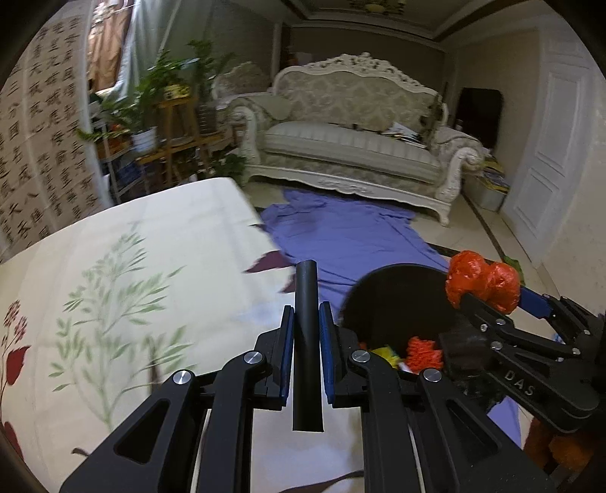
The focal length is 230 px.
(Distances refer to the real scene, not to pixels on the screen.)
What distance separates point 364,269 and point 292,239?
416 mm

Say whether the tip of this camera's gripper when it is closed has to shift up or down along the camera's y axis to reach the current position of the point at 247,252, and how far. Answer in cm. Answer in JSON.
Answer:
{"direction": "up", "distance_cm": 3.7}

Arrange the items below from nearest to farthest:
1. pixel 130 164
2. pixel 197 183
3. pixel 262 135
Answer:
pixel 197 183 → pixel 130 164 → pixel 262 135

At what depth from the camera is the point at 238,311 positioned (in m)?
0.19

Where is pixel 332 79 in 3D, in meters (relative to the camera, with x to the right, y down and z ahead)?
(0.239, -1.580, 1.656)

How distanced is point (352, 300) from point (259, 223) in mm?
160

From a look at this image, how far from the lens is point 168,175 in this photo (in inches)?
42.82

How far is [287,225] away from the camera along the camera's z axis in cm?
134.9

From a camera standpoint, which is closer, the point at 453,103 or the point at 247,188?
the point at 247,188

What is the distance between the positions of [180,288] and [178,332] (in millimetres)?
51

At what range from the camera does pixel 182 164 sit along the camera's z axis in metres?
1.22

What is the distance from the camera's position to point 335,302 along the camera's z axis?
3.174 ft

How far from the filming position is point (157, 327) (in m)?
0.17

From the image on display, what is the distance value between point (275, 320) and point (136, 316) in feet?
0.45

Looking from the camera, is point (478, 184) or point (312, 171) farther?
point (478, 184)

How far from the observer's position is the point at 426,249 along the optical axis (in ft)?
4.25

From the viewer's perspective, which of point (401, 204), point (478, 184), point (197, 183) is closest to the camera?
point (197, 183)

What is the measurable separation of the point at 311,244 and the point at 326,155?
641 millimetres

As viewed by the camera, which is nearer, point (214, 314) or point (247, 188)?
point (214, 314)

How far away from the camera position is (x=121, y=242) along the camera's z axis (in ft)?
0.81

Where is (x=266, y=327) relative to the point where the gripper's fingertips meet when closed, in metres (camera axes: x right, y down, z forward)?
(-0.033, 0.025, 0.053)

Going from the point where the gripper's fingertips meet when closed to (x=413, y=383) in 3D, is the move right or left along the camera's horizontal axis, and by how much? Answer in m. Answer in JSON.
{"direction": "right", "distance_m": 0.038}

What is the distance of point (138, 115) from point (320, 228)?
1.29m

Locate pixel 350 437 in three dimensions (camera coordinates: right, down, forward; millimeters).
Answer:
(30, 124, 121)

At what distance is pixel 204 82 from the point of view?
3.218 feet

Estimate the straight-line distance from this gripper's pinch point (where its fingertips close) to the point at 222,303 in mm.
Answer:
100

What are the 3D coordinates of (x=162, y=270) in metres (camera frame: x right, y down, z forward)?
(-0.157, 0.017, 0.219)
